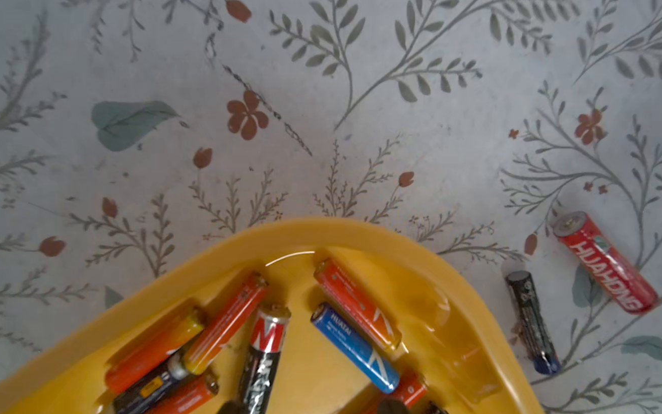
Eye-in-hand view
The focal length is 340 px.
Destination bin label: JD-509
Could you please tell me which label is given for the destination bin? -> The destination bin's label is JD-509.
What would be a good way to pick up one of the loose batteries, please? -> Grip it gently around its middle.
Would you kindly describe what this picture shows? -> Several batteries of various colours lie in a yellow container, with two more beside it on a pale surface patterned with leaves and flowers.
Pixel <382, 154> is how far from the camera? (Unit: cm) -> 13.9
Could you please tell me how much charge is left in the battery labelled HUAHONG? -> I can't tell how much charge it has left from a photo.
